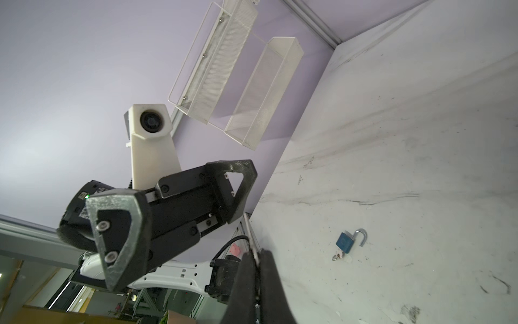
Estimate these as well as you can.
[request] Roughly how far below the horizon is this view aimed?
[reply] 21°
